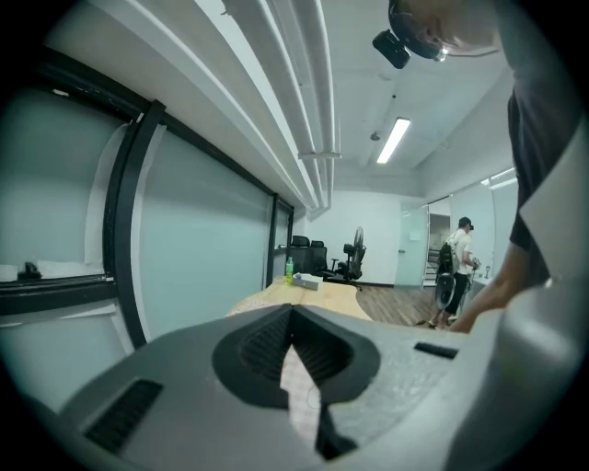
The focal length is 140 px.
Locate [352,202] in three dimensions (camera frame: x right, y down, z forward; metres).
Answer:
(1.497, -0.855, 3.404)

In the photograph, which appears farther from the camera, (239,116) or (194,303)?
(194,303)

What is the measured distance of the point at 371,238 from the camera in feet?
10.655

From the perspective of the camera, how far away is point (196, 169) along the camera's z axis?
781 mm

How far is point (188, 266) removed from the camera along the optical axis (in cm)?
79.7

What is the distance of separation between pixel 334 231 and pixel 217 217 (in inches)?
115.59

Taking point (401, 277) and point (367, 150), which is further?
point (401, 277)

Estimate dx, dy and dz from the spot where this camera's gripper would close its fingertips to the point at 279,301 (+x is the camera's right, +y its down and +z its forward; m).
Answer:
(-0.105, 0.372, 0.738)

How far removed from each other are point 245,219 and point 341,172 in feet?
10.366

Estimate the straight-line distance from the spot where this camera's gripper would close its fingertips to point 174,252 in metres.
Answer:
0.949

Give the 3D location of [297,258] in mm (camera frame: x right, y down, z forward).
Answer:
(51, 330, 2025)

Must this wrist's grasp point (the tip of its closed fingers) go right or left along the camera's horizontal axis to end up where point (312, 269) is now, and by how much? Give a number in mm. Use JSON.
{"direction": "right", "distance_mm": 283}

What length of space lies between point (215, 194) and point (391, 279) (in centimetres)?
400.9

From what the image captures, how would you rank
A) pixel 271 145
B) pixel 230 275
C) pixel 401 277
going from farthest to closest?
pixel 401 277 → pixel 230 275 → pixel 271 145

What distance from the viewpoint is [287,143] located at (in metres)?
1.139

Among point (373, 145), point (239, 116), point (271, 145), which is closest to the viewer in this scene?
point (239, 116)

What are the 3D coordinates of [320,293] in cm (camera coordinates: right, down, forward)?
(20.4, 45.1, 101.7)

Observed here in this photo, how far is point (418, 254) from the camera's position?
286.1cm

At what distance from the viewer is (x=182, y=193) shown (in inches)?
28.23

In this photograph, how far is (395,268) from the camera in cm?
304.7

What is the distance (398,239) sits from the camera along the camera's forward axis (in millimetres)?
3069

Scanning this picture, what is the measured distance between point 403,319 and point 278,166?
8.899 feet

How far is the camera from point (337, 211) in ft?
11.427

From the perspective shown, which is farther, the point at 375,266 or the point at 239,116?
the point at 375,266

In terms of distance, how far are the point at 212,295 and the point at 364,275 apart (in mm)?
3376

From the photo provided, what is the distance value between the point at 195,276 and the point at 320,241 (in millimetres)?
2794

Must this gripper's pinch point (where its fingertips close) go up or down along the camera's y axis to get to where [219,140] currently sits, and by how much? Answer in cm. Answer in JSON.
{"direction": "up", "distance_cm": 69.2}
